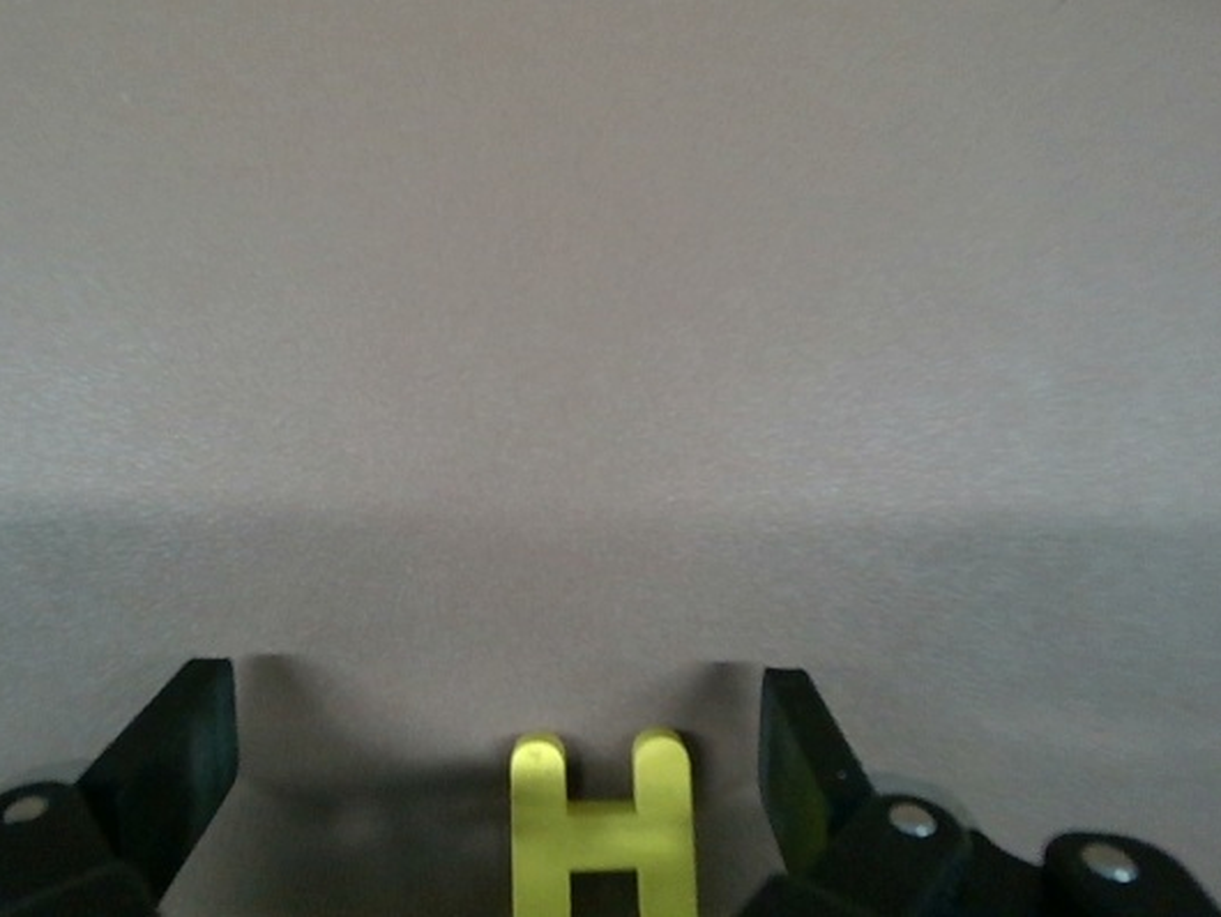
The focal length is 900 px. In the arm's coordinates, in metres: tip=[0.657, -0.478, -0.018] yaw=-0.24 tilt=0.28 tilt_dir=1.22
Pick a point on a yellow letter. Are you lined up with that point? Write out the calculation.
Yellow letter: pixel (560, 837)
Spot straight below the gripper: (499, 711)
Error right in the picture ≈ 0.010 m
Error up in the picture ≈ -0.017 m
Picture right, in the arm's axes = (cos(yaw), sin(yaw)) = (cos(-0.24), sin(-0.24)) = (0.971, -0.238)
Picture up, in the arm's axes = (-sin(yaw), cos(yaw)) = (0.238, 0.971)
Move = error right × picture right + error up × picture up = 0.010 × (0.971, -0.238) + (-0.017) × (0.238, 0.971) = (0.006, -0.019) m
Goal = tip + move = (0.657, -0.478) + (0.006, -0.019) = (0.663, -0.497) m
Length of the move = √(0.006² + (-0.019)²) = 0.01992 m
Lined up (within 0.02 m)? 0.01992 < 0.02, so yes
